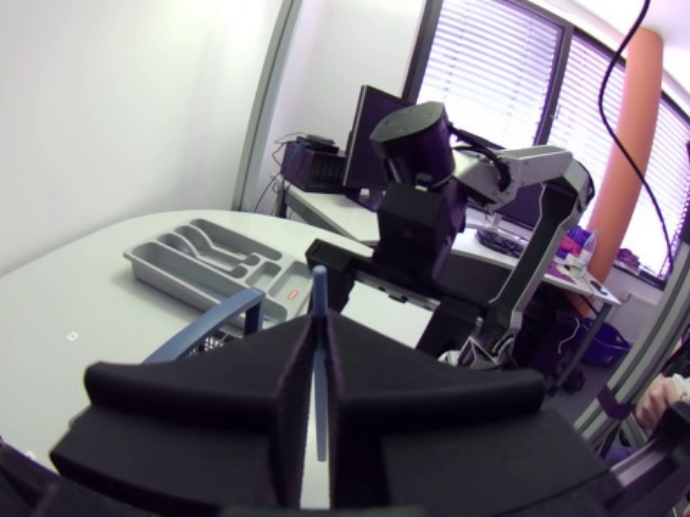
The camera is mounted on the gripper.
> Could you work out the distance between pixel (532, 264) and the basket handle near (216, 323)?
~463 millimeters
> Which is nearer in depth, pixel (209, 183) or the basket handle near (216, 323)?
the basket handle near (216, 323)
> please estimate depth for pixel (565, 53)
~1840 millimeters
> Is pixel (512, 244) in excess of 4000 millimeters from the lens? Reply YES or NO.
NO
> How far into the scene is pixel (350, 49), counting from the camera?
~2002 millimeters
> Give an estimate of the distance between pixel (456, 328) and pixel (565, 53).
~2957 millimeters
